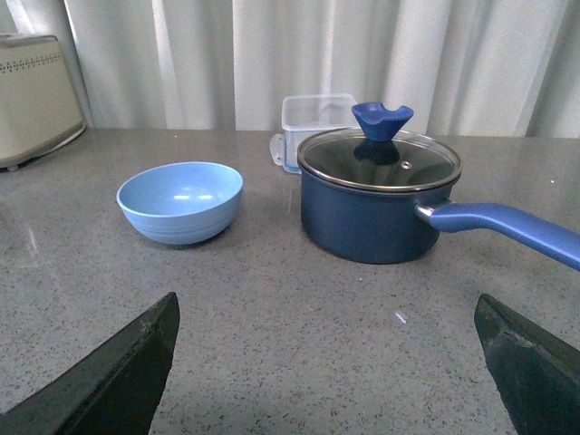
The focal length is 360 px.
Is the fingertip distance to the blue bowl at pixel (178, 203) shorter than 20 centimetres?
no
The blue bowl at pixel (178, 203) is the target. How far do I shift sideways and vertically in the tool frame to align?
14.9 centimetres left; 13.5 centimetres down
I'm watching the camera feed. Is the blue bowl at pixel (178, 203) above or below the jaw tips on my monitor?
above
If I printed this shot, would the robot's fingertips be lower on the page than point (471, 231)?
yes
